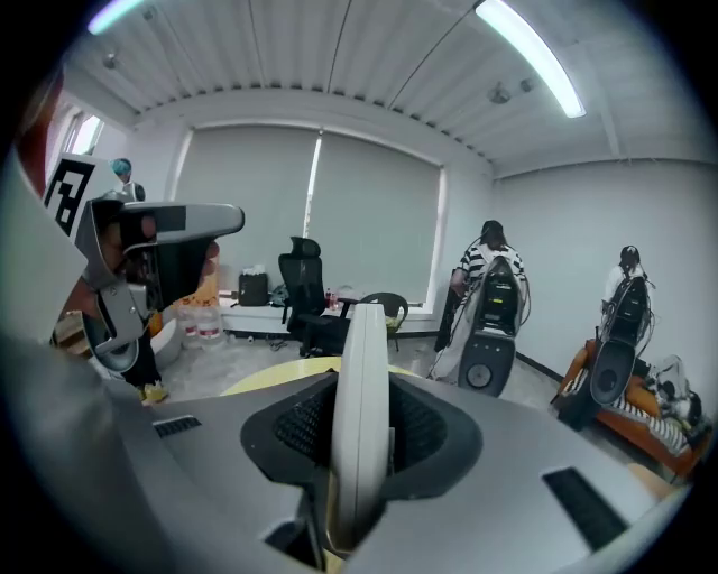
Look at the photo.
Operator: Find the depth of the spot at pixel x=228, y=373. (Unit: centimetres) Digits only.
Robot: 124.3
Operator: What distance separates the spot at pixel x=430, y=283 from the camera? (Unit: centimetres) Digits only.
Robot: 269.9
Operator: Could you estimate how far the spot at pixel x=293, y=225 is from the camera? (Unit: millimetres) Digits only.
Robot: 2020
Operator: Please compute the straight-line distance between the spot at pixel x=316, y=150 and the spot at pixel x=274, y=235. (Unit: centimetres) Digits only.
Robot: 126.1
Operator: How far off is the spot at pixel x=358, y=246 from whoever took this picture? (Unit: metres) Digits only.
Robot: 2.290
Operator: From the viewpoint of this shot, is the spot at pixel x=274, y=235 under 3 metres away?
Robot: Yes.
